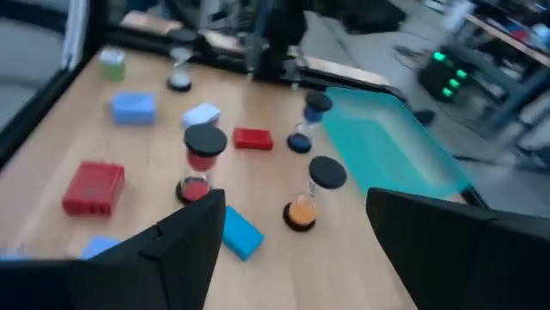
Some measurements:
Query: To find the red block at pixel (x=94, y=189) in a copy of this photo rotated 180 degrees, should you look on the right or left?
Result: right
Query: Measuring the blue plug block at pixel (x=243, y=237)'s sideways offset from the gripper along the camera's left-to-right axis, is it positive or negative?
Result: negative
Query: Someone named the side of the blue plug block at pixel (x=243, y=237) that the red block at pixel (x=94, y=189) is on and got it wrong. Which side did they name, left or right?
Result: right
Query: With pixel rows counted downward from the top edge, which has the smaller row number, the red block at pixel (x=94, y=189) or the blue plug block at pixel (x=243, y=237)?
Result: the red block
